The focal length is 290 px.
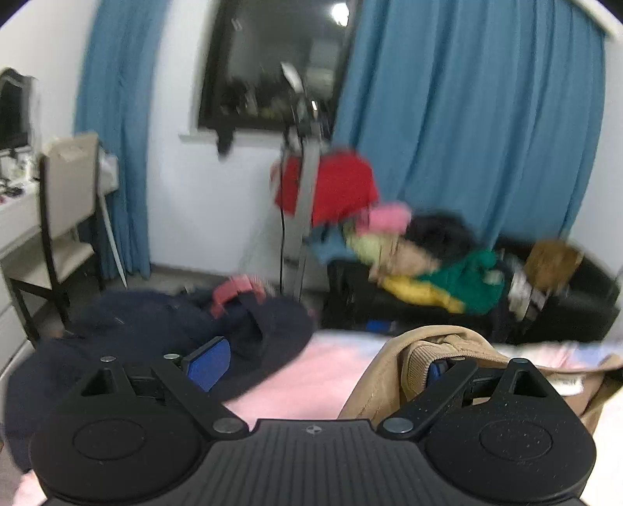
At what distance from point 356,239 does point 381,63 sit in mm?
791

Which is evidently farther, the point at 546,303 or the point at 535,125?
the point at 535,125

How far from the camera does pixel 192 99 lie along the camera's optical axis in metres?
1.197

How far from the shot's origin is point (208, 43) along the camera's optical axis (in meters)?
1.066

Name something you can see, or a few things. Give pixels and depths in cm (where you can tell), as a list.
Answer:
- dark navy garment (164, 331)
- pink patterned bed sheet (312, 374): 41.8 cm
- chair (66, 218)
- red garment (331, 187): 98.0 cm

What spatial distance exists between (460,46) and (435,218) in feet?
2.869

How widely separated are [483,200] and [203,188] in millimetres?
1454

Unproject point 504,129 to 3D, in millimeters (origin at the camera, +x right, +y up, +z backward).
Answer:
(957, 703, -1093)

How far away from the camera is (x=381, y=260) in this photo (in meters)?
1.091

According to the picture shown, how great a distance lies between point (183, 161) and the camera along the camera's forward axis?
1331 millimetres

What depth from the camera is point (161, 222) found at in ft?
4.810

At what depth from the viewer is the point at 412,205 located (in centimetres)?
130.6

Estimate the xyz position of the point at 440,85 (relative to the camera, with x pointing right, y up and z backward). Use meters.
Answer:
(0.575, 0.832, -1.026)

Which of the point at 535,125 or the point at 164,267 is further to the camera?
the point at 164,267

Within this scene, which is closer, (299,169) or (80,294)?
(299,169)

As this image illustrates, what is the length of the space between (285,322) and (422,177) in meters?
1.124

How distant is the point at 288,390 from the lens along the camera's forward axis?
387 millimetres

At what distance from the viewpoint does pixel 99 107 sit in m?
1.034
